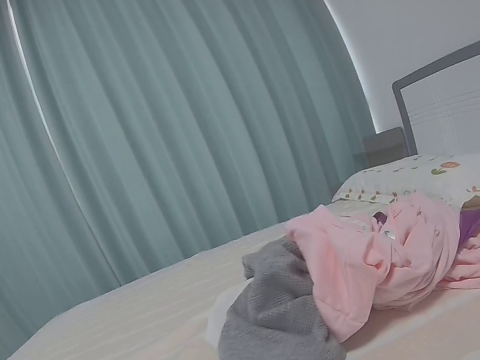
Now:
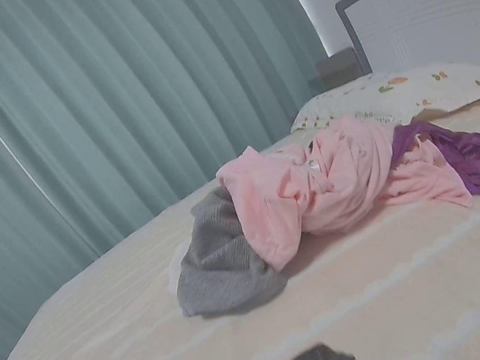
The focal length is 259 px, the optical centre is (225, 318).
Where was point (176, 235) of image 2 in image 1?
[213, 281]
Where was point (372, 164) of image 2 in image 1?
[443, 245]
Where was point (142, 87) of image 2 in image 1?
[198, 132]
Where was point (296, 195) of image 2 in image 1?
[378, 263]
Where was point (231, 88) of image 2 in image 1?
[281, 149]
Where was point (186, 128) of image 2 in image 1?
[231, 179]
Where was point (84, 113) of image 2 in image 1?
[138, 143]
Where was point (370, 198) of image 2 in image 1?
[437, 279]
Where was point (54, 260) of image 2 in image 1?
[75, 278]
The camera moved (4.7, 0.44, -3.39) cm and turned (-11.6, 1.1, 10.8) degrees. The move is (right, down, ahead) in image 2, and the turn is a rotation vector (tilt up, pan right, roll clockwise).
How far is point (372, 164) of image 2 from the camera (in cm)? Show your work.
Same point in image 1: (443, 245)
Lens distortion: too large to triangulate
Depth by eye ≈ 23.9 cm
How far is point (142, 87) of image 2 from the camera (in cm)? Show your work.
Same point in image 1: (198, 132)
Lens distortion: too large to triangulate
Depth by eye ≈ 97.5 cm
